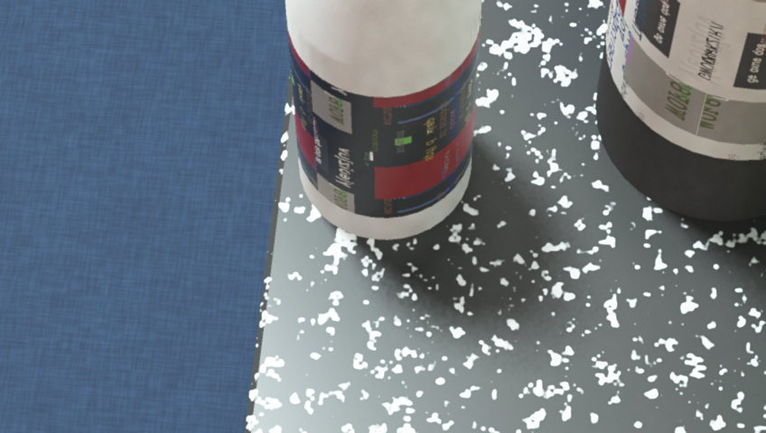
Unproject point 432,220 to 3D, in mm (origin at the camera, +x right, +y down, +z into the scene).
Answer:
(15, 1, 685)

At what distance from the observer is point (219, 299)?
1.579 meters

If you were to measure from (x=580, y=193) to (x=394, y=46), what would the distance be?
12.4cm

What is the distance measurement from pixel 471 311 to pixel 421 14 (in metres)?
0.122

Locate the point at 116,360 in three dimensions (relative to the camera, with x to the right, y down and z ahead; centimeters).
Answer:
(-18.3, 9.9, 155.9)

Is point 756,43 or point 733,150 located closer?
point 756,43

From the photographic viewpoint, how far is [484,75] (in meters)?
0.712

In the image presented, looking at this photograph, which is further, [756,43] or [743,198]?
[743,198]

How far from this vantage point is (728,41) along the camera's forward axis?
0.597 m

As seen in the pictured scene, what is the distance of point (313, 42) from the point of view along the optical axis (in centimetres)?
59.8

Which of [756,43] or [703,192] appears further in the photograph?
[703,192]

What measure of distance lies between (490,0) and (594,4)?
33 mm

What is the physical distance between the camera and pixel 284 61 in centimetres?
166.3

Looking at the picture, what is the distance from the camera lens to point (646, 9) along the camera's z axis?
61.4 centimetres

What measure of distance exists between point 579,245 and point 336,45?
128 millimetres

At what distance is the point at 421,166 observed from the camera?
0.648 metres

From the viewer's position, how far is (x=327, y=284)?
68.1 cm

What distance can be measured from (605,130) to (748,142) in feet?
0.199

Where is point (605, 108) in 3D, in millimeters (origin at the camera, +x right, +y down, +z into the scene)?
(67, -32, 685)

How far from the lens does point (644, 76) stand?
25.17 inches

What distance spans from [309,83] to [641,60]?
0.094 m
